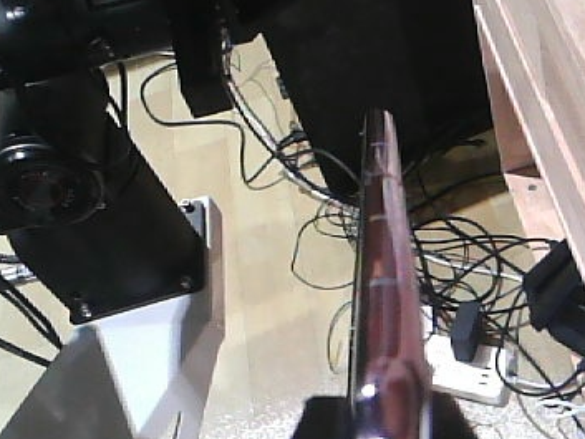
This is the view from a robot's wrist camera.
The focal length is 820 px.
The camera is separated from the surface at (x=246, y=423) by 1336 mm.
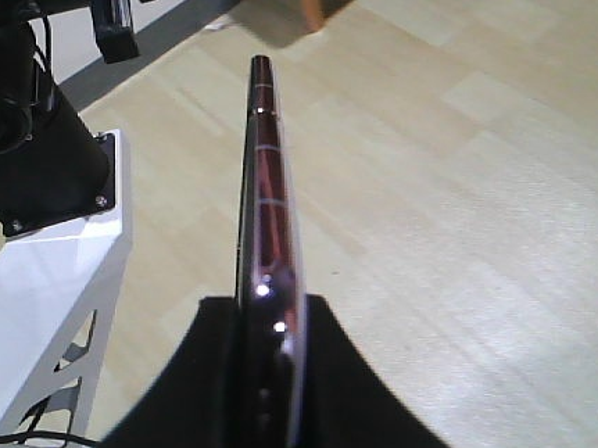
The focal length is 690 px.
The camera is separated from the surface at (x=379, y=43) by 1679 mm.
